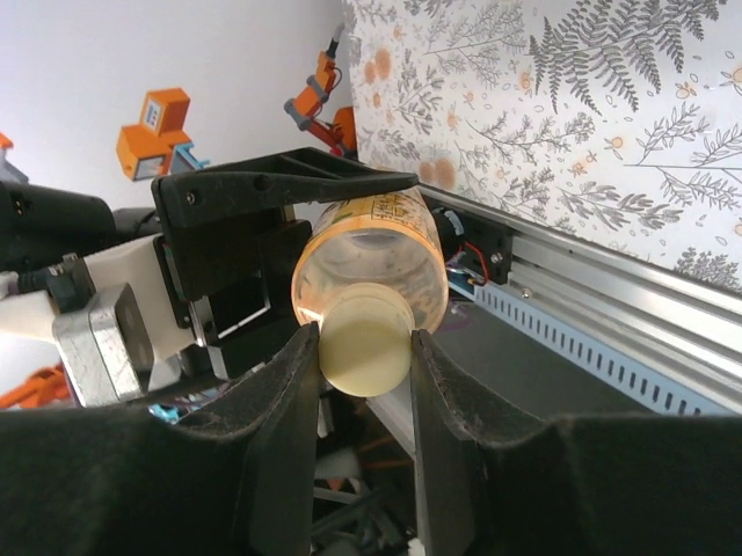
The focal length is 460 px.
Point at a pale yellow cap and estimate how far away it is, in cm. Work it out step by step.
Pixel: (366, 329)
Edge pixels: (362, 396), (369, 283)
Size in the image = √((369 - 362)² + (396 - 283)²) = 113 px
Actual size ≈ 3.5 cm
Distance = focal length × actual size / size in the image = 460 × 3.5 / 113 = 14.2 cm
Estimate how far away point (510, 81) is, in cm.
43.1
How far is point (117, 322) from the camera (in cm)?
17.6
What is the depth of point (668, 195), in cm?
33.3
